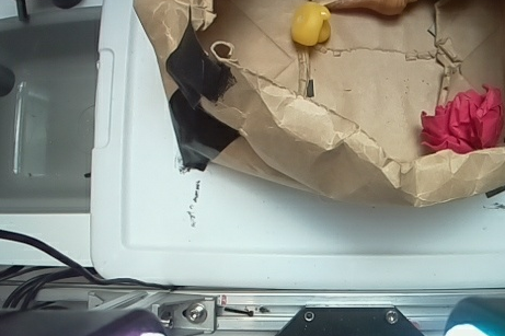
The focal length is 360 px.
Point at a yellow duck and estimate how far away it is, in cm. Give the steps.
Pixel: (310, 24)
Endpoints: (310, 2), (310, 46)
Span in the image = 46 - 2 = 44 px
Actual span: about 3.2 cm
Distance = focal length * actual span / span in the image = 360 * 3.2 / 44 = 26.2 cm
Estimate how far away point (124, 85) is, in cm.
28.2
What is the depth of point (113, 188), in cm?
27.8
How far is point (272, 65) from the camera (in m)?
0.28
